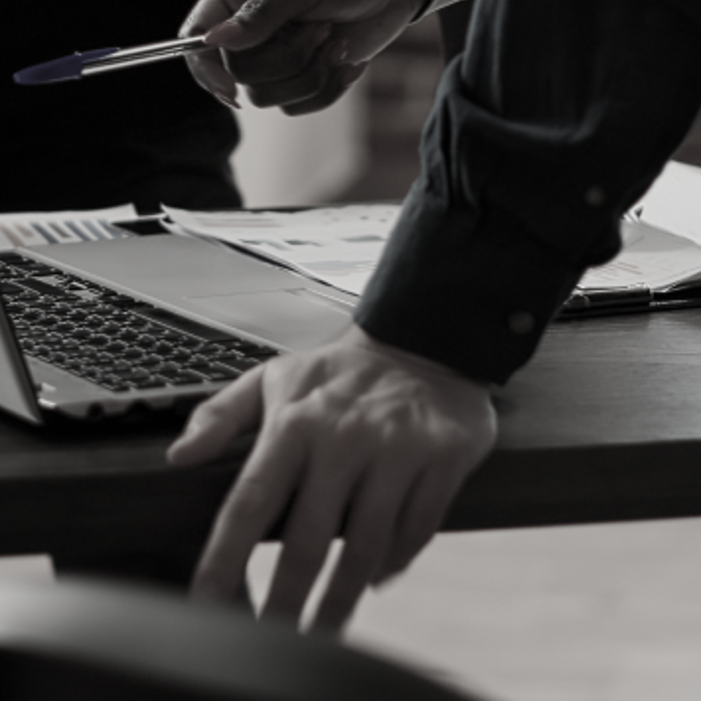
[INFO] pixel (646, 467) range from camera: 4.4 ft
[INFO] d(the laptop keyboard seen at (113, 332), the shirt cuff seen at (467, 287)): 0.8 ft
[INFO] measured depth of the laptop keyboard: 4.9 ft
